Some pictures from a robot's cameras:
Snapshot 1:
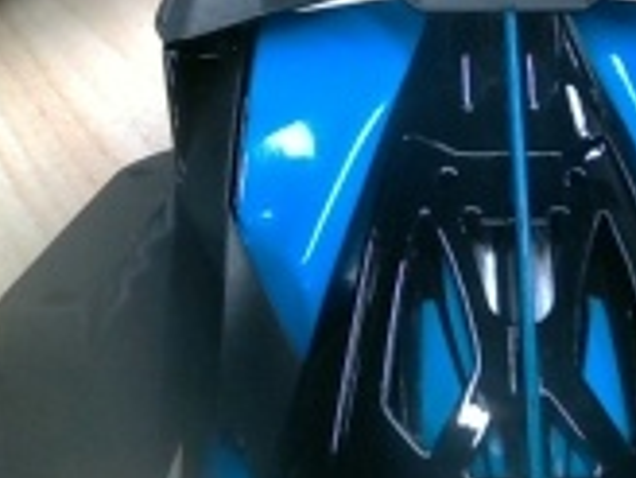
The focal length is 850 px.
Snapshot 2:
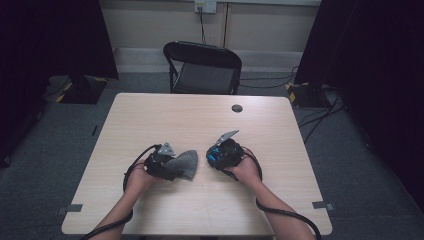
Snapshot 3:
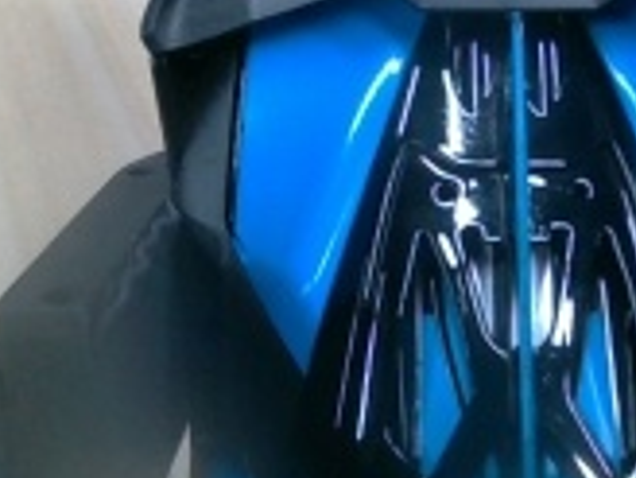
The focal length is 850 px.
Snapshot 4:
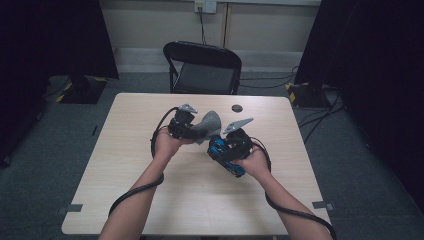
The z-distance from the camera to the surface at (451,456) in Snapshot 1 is seventy-one millimetres.
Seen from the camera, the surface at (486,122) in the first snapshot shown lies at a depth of seventy-three millimetres.
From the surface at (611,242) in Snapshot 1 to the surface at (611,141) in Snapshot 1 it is nine millimetres.
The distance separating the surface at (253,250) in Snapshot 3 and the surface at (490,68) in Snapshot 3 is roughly twenty-eight millimetres.
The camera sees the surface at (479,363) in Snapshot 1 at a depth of seventy-one millimetres.
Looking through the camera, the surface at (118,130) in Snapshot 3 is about two hundred thirty-two millimetres away.
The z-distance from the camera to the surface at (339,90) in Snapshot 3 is seventy-eight millimetres.
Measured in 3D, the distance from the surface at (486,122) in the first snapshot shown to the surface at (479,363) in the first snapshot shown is twenty-one millimetres.
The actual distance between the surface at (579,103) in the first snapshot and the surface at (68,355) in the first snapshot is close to forty-six millimetres.
